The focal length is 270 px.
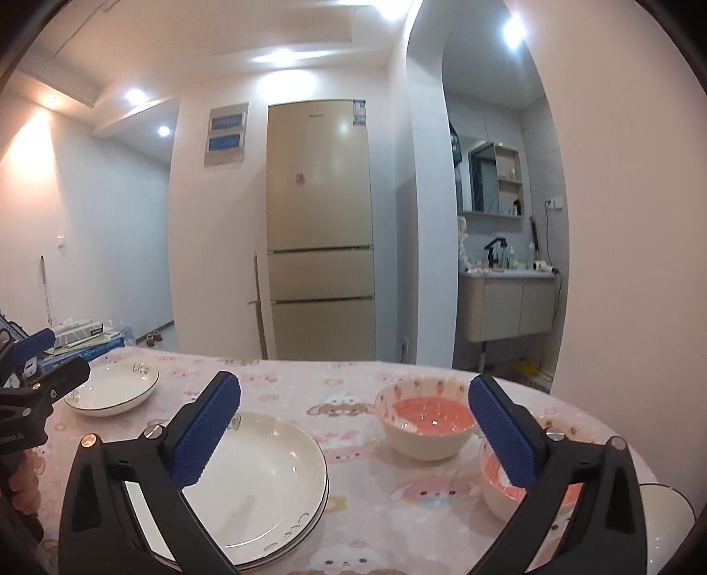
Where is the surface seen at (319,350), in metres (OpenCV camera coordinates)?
(-0.167, 0.281, 1.364)

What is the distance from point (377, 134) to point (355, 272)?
111.9 cm

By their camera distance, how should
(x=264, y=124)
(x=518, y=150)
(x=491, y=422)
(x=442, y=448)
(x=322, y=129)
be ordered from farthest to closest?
(x=518, y=150) > (x=264, y=124) > (x=322, y=129) > (x=442, y=448) > (x=491, y=422)

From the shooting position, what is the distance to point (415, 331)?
1.51 m

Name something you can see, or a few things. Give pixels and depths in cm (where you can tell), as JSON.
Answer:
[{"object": "bowls", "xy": [424, 420], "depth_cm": 30.5}, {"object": "single plate", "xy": [115, 385]}]

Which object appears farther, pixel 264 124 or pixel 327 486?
pixel 264 124

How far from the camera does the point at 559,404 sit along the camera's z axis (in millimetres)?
298

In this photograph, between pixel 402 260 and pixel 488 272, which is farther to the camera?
pixel 402 260

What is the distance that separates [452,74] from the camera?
146.8cm

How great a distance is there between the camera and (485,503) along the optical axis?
170 mm

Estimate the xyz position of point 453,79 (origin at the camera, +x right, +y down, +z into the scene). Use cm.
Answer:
(80.2, -170.1, 152.8)

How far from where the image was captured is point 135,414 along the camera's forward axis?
11.22 inches

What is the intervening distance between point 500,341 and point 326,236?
65.49 inches

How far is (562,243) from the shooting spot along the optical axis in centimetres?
155.0

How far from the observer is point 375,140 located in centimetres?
170.7

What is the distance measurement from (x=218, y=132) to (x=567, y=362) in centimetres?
230.5

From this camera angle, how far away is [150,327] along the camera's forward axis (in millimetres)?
2839

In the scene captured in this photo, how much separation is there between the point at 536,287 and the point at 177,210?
8.507 feet
